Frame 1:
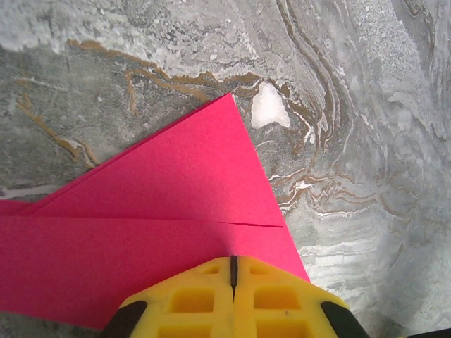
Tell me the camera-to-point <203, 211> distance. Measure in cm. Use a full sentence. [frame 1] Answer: The distance between the lens and point <203, 211> is 8.1 centimetres.
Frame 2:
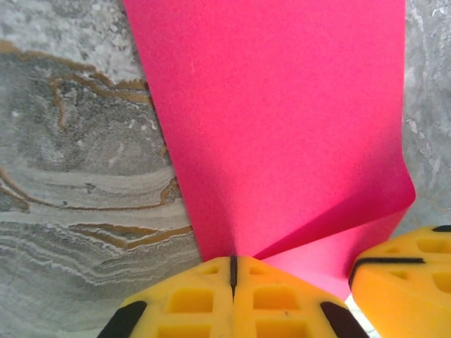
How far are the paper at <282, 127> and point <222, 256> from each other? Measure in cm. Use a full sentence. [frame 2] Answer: As the crow flies, the paper at <282, 127> to point <222, 256> is 4.6 centimetres.
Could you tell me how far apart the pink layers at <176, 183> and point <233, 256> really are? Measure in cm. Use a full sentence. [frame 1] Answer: The actual distance between the pink layers at <176, 183> and point <233, 256> is close to 3.1 centimetres.
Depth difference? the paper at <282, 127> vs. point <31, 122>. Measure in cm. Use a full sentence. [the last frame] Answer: From the camera, the paper at <282, 127> is more distant than point <31, 122> by 2.7 centimetres.
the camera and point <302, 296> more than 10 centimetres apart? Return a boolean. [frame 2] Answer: false
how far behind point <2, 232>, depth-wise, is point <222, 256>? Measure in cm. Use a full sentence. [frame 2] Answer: Behind point <2, 232>, at a greater camera distance, sits point <222, 256>, by 2.7 centimetres.
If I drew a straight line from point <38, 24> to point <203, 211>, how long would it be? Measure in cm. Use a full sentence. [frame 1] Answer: From point <38, 24> to point <203, 211> it is 6.1 centimetres.
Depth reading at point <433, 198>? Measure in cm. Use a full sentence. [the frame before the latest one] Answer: Measured from the camera, point <433, 198> is 22.8 centimetres away.
